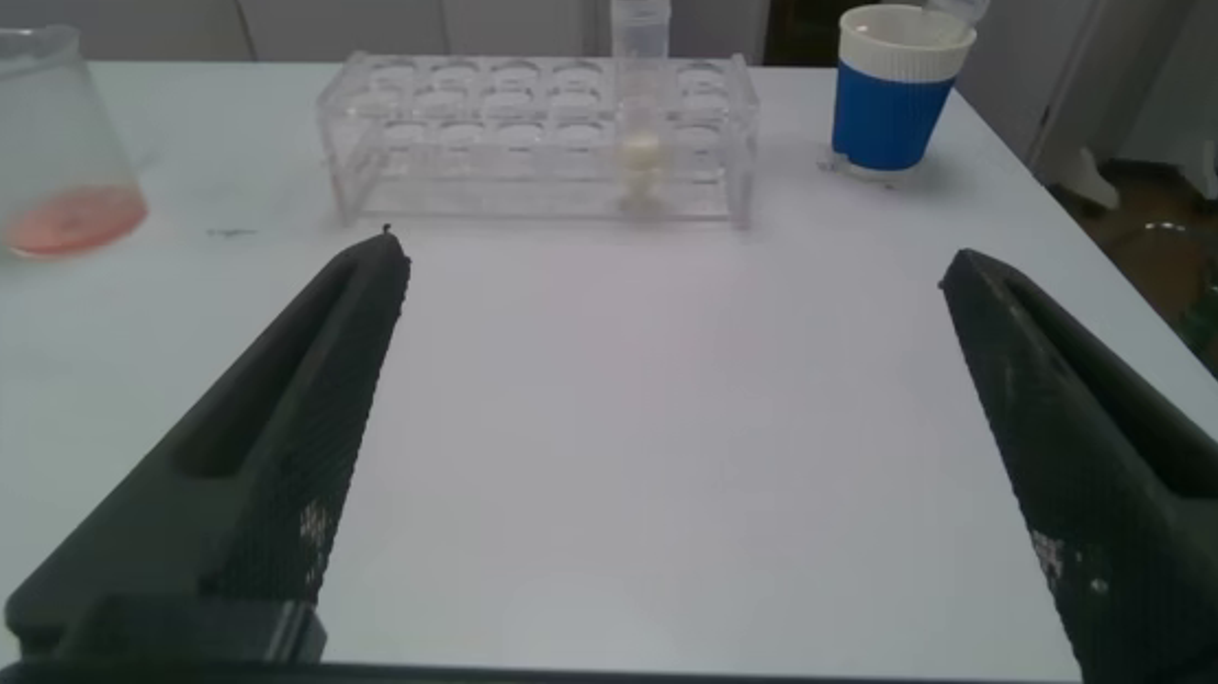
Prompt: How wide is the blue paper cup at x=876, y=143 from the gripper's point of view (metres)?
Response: Approximately 0.065 metres

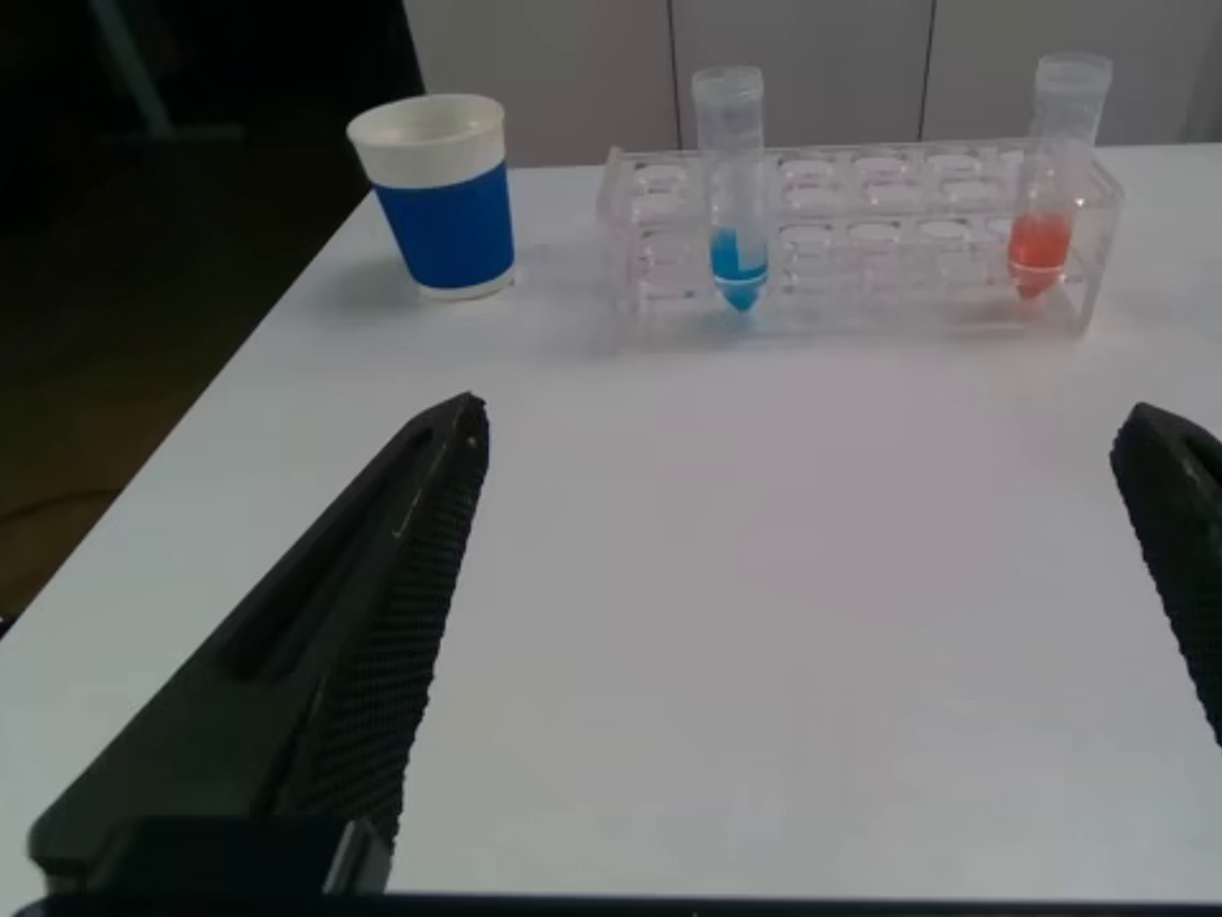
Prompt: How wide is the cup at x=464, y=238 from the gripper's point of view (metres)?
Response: Approximately 0.065 metres

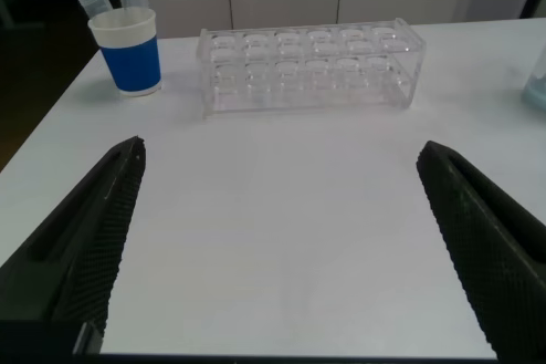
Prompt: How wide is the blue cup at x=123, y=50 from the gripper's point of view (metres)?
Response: Approximately 0.063 metres

